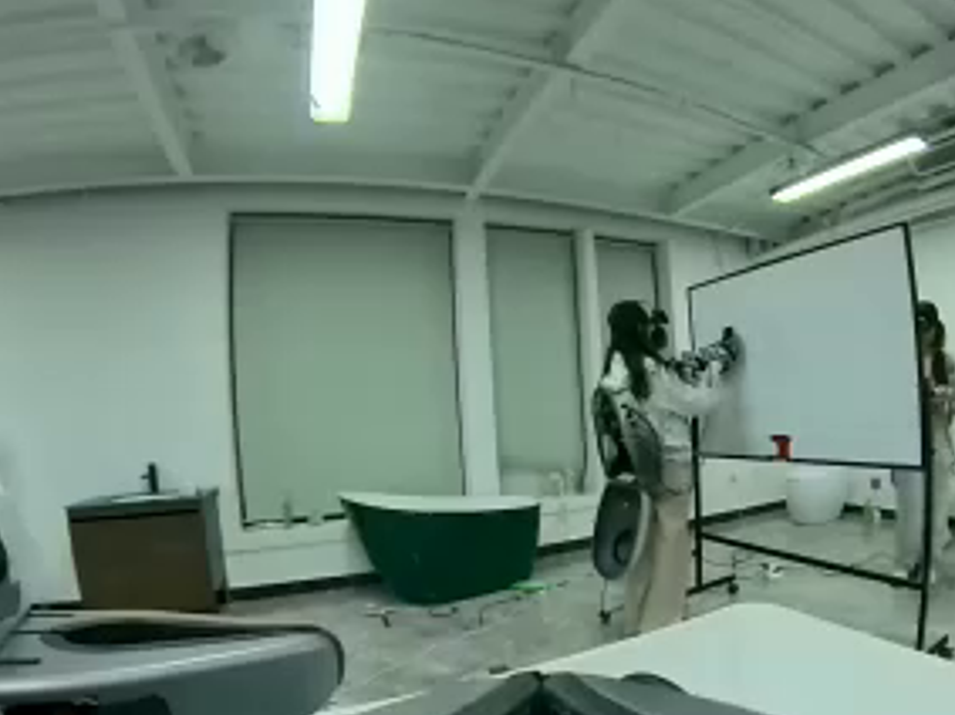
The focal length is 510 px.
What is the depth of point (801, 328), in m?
2.346
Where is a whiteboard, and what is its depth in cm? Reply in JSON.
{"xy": [804, 365], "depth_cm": 234.2}
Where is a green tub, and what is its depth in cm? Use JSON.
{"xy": [437, 544], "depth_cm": 339.6}
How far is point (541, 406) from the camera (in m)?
4.725
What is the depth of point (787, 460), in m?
2.448
